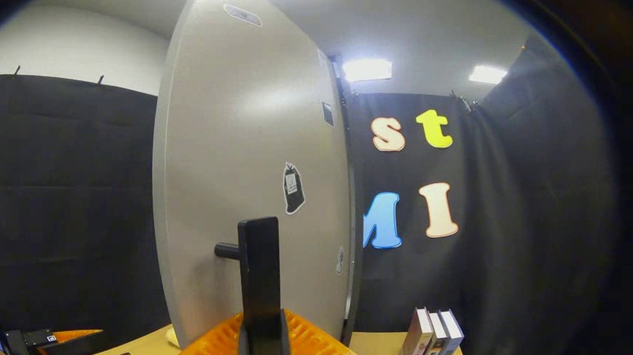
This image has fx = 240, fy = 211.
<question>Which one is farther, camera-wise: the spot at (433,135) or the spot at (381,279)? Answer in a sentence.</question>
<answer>As for the spot at (433,135) and the spot at (381,279), the farther away is the spot at (433,135).</answer>
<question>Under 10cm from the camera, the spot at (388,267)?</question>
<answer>No</answer>
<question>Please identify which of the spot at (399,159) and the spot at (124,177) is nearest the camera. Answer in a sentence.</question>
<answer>Of the spot at (399,159) and the spot at (124,177), the shallower in depth is the spot at (399,159).</answer>
